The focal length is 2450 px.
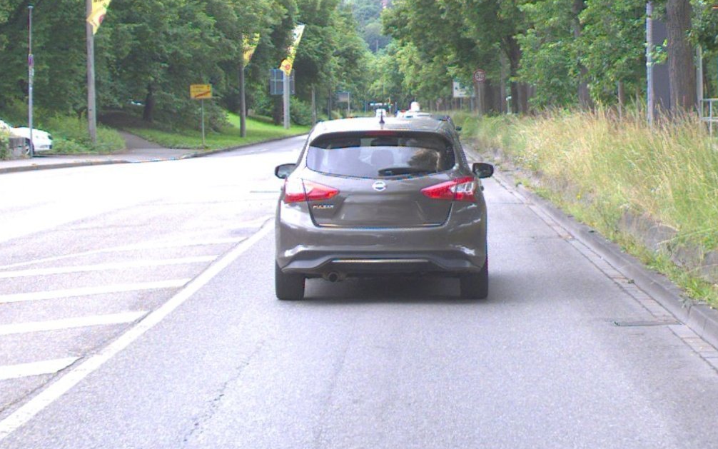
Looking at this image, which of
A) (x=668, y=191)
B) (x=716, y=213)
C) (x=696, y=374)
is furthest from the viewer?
(x=668, y=191)

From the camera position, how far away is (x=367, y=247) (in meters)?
19.1

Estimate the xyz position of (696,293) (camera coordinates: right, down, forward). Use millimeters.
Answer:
(2628, 530, 19037)

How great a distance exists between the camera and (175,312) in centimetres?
1929

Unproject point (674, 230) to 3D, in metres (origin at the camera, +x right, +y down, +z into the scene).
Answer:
(3.26, 0.06, 25.19)

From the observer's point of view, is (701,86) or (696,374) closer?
(696,374)

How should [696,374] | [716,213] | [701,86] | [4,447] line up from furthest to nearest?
[701,86]
[716,213]
[696,374]
[4,447]

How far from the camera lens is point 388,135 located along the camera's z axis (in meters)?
19.5

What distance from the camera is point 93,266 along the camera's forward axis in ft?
81.2

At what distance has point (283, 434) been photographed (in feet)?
38.8

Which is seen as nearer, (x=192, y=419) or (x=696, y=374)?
(x=192, y=419)

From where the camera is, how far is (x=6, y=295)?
20.4m

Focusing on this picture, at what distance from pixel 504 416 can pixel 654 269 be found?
33.0ft

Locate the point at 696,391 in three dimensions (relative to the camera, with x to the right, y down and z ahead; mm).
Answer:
(1893, 931, 13727)

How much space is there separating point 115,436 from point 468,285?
8.34 meters

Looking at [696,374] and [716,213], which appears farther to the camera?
[716,213]

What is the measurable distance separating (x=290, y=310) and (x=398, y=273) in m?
1.02

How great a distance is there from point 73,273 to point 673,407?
444 inches

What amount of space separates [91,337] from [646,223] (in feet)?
42.9

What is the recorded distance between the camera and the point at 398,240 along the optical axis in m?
19.1

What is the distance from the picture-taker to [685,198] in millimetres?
25068

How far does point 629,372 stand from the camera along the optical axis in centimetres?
1472

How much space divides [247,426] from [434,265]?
279 inches
